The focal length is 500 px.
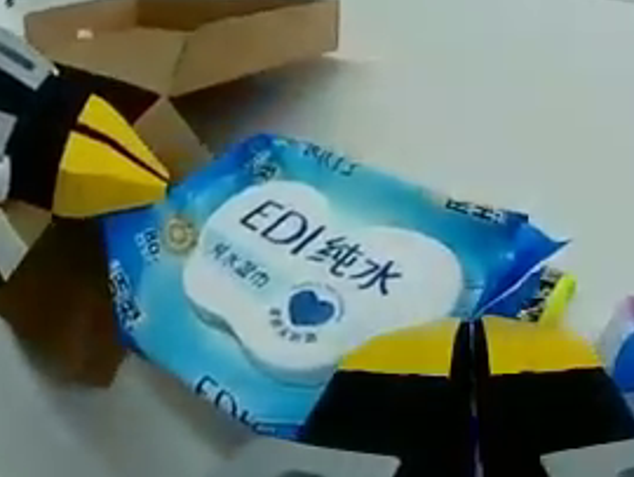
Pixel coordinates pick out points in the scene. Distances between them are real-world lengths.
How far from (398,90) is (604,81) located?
141 millimetres

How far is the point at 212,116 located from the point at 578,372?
353 mm

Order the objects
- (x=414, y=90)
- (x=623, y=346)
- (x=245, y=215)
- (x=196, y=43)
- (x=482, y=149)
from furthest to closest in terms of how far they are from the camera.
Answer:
1. (x=414, y=90)
2. (x=482, y=149)
3. (x=196, y=43)
4. (x=245, y=215)
5. (x=623, y=346)

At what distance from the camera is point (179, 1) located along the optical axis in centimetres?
45.4

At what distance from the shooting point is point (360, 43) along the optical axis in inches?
14.85

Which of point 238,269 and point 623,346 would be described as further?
point 238,269

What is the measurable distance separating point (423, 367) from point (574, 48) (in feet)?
0.957

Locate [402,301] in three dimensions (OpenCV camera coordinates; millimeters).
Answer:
(25, 20, 150)

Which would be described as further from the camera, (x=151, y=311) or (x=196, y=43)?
(x=196, y=43)

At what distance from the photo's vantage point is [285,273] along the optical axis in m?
0.172

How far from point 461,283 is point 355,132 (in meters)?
0.190

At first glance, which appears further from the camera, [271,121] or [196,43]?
[271,121]

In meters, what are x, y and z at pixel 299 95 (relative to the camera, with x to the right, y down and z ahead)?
(-0.015, -0.106, 0.364)

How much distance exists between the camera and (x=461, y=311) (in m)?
0.141

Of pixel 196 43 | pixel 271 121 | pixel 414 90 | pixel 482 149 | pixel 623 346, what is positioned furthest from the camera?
pixel 271 121

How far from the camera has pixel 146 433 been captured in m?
0.248

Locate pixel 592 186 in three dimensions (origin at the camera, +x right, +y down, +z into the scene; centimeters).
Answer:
(14.2, -2.2, 22.8)

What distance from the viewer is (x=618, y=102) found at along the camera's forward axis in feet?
0.817

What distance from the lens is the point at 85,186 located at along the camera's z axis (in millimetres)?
171

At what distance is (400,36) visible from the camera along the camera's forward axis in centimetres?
36.4

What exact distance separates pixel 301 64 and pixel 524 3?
19.1 centimetres

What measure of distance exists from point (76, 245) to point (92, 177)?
3.82 inches

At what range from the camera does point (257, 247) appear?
7.21 inches
